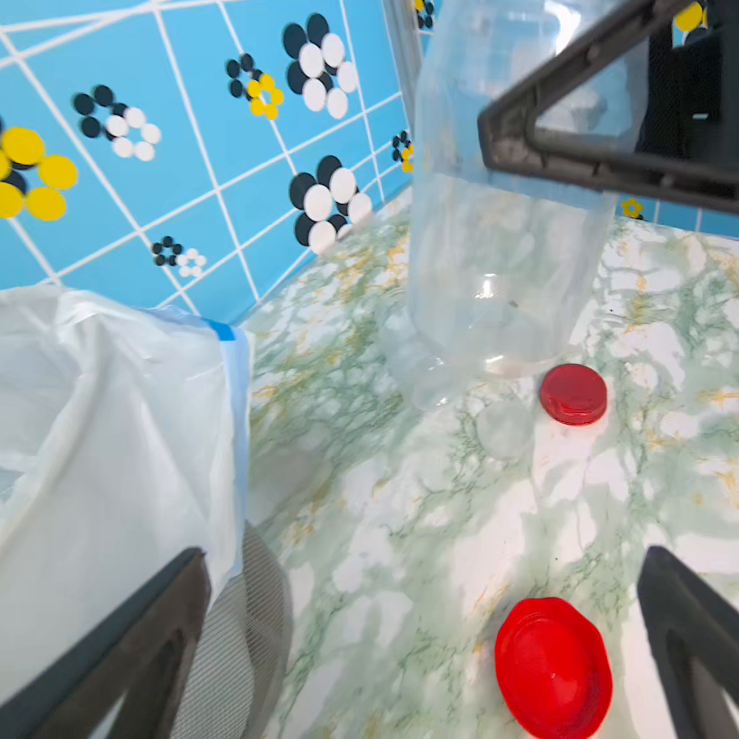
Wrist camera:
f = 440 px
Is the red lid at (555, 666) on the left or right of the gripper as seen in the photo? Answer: right
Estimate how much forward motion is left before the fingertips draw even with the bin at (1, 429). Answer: 172 mm
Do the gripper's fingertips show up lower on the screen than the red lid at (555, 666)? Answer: no
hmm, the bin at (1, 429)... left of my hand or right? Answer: left
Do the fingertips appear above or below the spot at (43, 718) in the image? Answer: above
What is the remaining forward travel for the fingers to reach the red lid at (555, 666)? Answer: 107 mm
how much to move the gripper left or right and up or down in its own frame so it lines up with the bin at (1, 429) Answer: 279 mm to the left and 107 mm down
